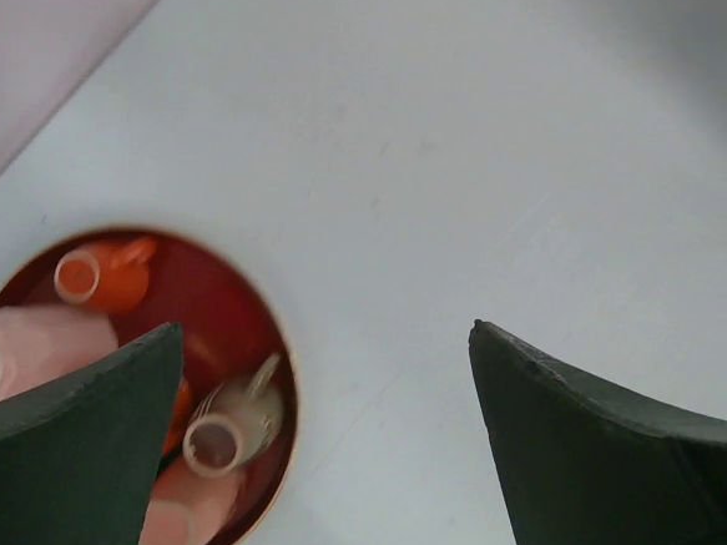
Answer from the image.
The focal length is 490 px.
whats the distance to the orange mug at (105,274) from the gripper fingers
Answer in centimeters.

Estimated at 29.6 centimeters.

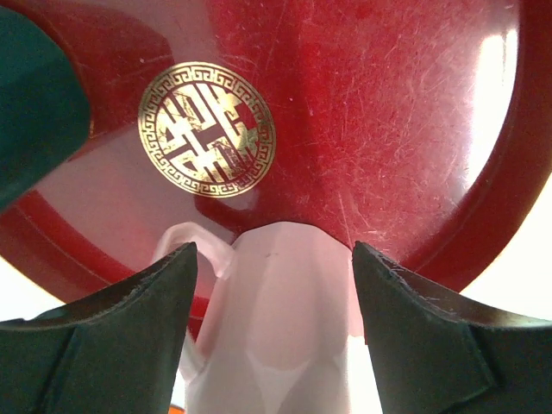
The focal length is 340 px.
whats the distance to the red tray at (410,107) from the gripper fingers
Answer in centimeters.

Estimated at 8.8 centimeters.

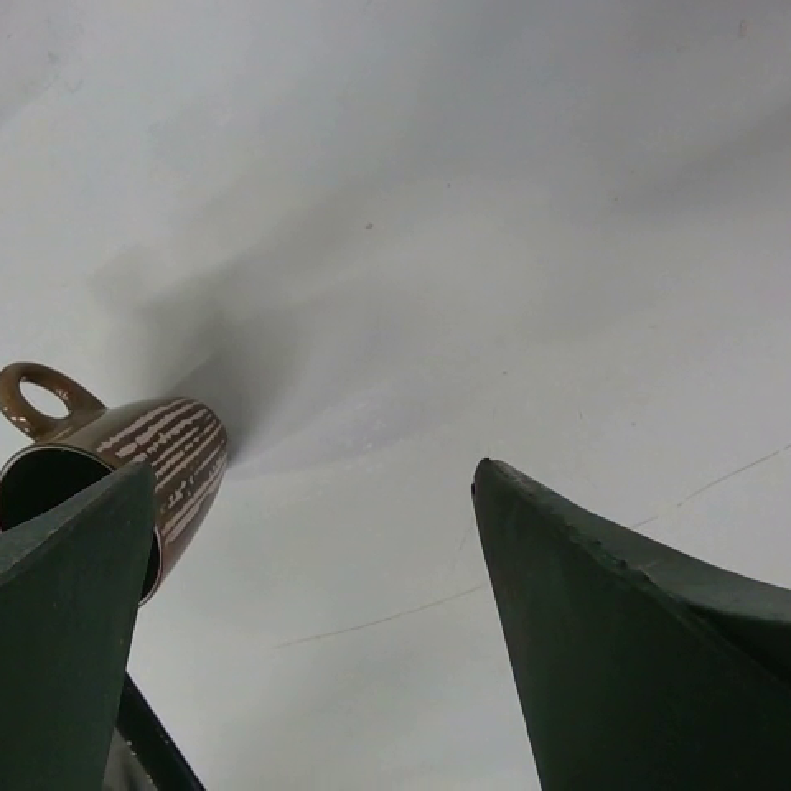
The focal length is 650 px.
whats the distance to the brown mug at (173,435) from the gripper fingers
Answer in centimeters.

Estimated at 10.8 centimeters.

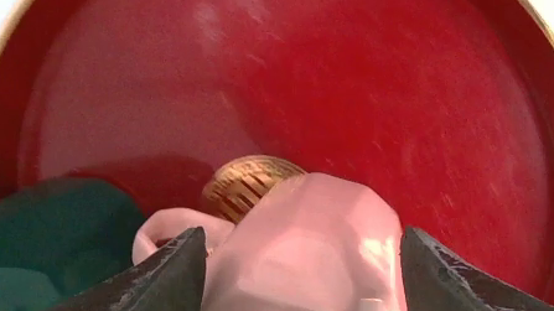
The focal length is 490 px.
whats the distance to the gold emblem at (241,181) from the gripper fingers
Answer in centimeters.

Estimated at 10.2 centimeters.

